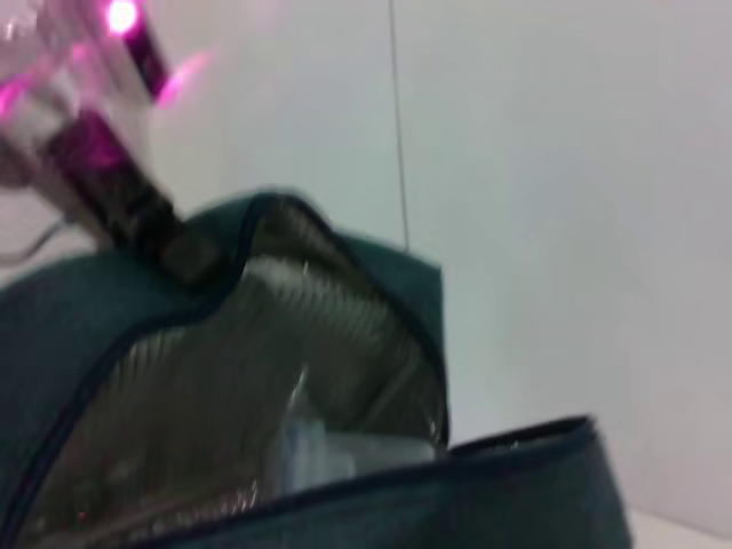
checking depth order, the point at (679, 169) or the point at (403, 243) nearer the camera? Return JSON. -> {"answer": "point at (679, 169)"}
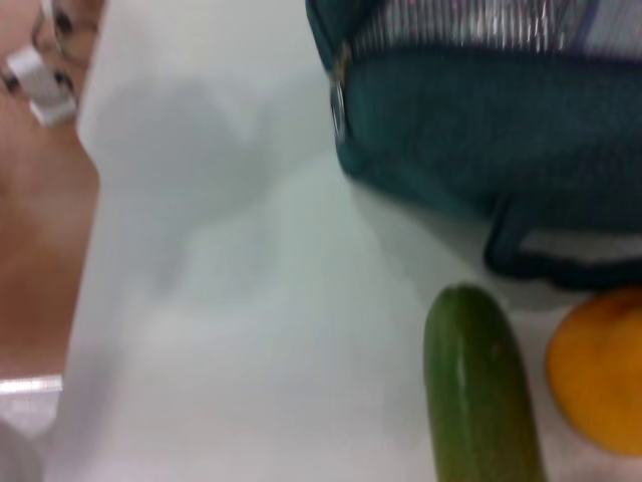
checking depth order, the point at (188, 126) or the point at (185, 360) nearer the camera? Return JSON. -> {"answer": "point at (185, 360)"}
